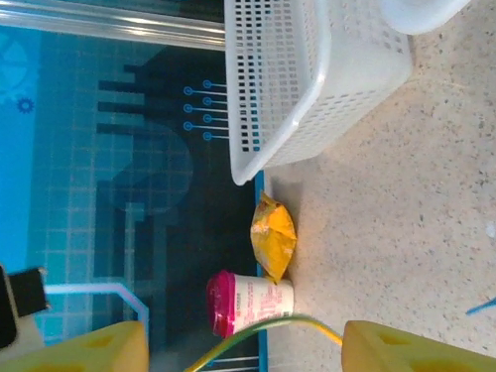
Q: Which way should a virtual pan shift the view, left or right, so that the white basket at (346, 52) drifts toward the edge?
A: left
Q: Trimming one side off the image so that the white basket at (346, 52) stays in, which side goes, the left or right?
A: left
